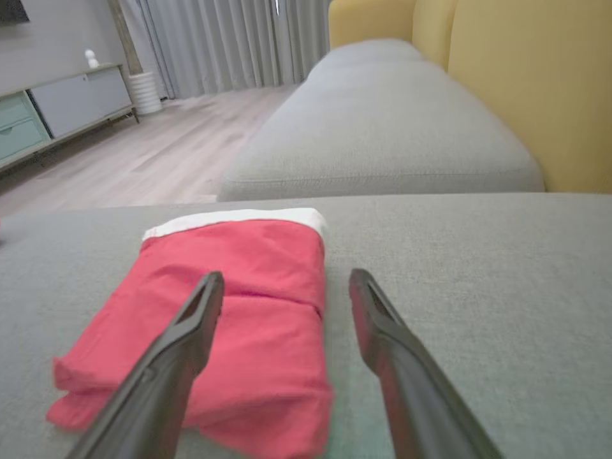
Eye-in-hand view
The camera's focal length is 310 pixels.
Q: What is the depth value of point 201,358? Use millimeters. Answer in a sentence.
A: From the lens, point 201,358 is about 81 millimeters away.
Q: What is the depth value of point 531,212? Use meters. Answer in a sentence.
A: Along the camera's viewing axis, point 531,212 is 0.315 meters out.
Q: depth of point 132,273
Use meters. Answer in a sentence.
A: The distance from the camera to point 132,273 is 0.231 meters.
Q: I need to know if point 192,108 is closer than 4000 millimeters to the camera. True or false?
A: true
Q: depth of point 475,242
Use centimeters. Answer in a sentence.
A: The camera sees point 475,242 at a depth of 27.6 centimeters.
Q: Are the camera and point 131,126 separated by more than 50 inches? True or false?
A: true
